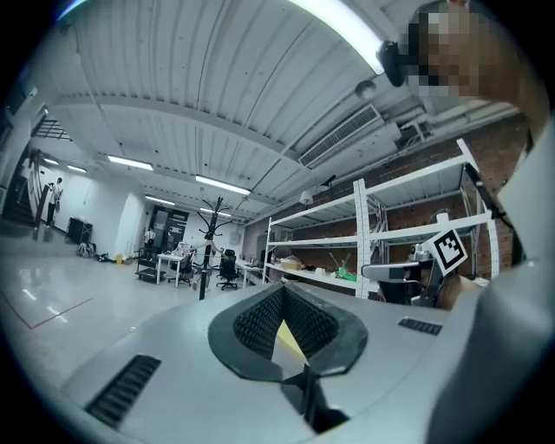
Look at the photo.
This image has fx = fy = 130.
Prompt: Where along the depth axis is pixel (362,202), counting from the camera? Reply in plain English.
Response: From the viewpoint of this photo, pixel (362,202) is 109 cm away.

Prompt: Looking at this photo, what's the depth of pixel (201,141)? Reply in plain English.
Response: Relative to the camera, pixel (201,141) sits at a depth of 188 cm.

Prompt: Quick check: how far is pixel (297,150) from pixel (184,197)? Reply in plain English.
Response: The straight-line distance between pixel (297,150) and pixel (184,197) is 469 cm.

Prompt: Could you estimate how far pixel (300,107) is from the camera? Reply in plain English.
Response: Pixel (300,107) has a depth from the camera of 127 cm.

